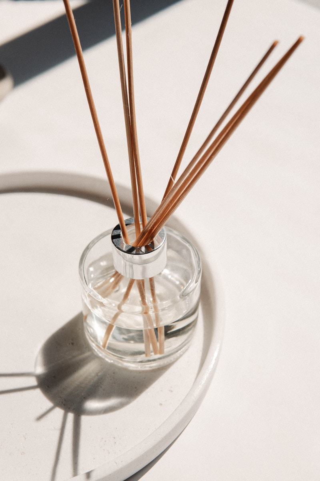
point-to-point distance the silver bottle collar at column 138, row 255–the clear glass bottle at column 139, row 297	4cm
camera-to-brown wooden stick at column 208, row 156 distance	38cm
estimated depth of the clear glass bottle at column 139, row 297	45cm
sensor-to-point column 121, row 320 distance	45cm
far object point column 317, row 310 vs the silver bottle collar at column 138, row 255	point column 317, row 310
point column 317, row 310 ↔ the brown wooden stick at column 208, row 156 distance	19cm
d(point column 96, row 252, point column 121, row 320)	6cm
